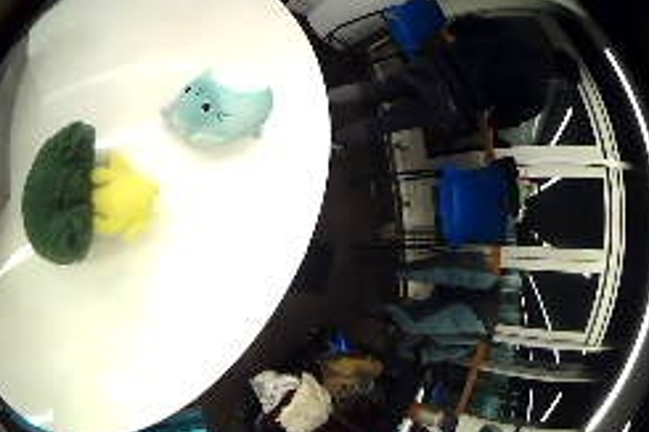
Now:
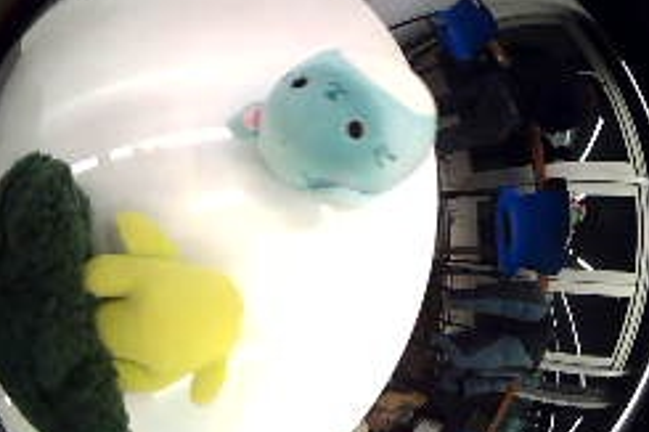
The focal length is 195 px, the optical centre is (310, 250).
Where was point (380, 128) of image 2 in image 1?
[218, 103]
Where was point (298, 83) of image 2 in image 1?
[187, 89]
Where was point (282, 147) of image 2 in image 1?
[178, 119]
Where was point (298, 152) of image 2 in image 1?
[183, 120]
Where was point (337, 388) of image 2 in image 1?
[232, 283]
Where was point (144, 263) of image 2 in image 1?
[117, 171]
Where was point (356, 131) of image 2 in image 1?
[206, 107]
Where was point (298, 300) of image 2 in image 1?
[196, 207]
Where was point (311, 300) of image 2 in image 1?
[205, 208]
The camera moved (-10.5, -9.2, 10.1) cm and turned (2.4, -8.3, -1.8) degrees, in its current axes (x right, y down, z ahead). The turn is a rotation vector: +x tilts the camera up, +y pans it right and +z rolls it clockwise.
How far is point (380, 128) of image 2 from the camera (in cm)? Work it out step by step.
In image 1: (218, 103)
Lens distortion: too large to triangulate
Depth ≈ 8.6 cm
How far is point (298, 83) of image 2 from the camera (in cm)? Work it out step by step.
In image 1: (187, 89)
Lens distortion: too large to triangulate
Depth ≈ 8.6 cm
